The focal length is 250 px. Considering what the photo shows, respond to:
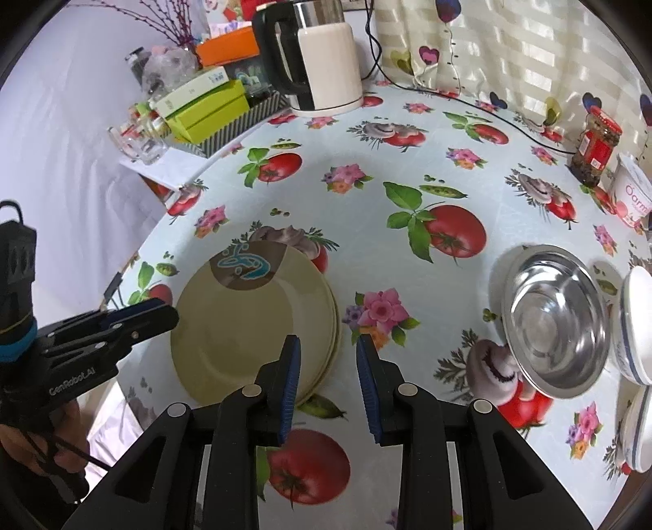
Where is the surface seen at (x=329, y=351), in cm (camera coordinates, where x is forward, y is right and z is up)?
(16.8, 0.3, -5.1)

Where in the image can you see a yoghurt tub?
(633,195)

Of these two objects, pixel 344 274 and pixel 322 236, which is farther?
pixel 322 236

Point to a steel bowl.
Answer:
[554, 321]

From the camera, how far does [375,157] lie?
296 mm

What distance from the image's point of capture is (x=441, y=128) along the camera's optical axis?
1.034 ft

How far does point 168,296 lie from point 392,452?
0.924 ft

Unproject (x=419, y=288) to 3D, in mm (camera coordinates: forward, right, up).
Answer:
(203, 80, -9)

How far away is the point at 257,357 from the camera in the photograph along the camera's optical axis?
179 millimetres

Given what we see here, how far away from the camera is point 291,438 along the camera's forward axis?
164 millimetres

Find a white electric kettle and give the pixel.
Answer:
(326,56)

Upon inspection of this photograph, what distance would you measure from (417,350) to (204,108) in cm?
51.7

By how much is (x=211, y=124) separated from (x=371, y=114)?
0.306 metres

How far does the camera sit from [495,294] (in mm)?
184

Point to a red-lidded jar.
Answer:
(597,145)

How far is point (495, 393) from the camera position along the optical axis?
5.76 inches

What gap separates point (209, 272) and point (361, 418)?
180 millimetres

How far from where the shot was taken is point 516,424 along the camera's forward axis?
12.8 cm

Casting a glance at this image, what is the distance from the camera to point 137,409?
193 mm

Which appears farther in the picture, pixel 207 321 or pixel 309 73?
pixel 309 73

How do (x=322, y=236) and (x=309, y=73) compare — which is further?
(x=309, y=73)
